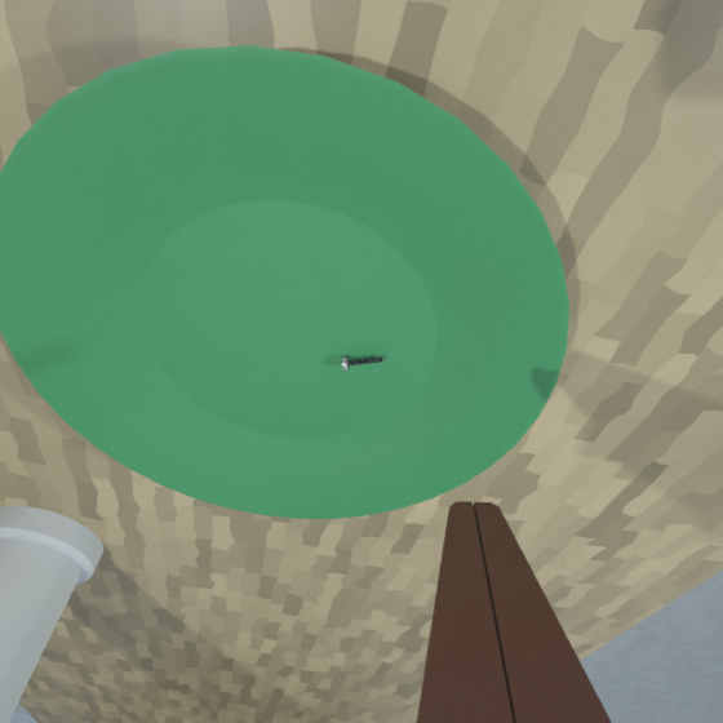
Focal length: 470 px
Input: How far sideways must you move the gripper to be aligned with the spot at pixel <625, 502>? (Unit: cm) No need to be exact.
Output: right by 14
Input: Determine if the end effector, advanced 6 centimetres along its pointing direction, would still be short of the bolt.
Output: yes
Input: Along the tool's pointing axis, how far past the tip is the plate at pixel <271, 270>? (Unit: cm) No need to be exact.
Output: 11
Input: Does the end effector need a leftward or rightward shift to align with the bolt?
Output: left
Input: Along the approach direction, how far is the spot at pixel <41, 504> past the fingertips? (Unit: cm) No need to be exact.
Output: 11
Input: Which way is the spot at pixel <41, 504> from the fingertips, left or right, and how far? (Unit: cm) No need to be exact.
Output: left by 26
